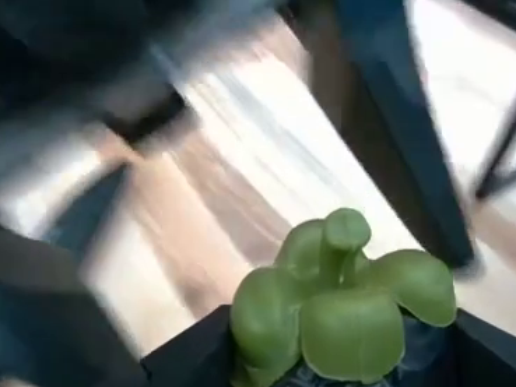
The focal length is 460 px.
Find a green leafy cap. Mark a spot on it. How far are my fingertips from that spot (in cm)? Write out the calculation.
Where the fingertips would meet: at (342, 327), depth: about 10.9 cm
Green leafy cap: at (339, 361), depth: about 8.5 cm
Forward = object depth - fingertip depth = 8.5 - 10.9 = -2.4 cm
Right of the fingertips: about -0.3 cm
Down from the fingertips: about 0.2 cm
Total distance = sqrt(forward^2 + right^2 + down^2) = sqrt((-2.4)^2 + (-0.3)^2 + 0.2^2) = 2.4 cm
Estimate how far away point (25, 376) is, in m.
0.08
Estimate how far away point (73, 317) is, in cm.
9.8
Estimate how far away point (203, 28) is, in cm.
10.3
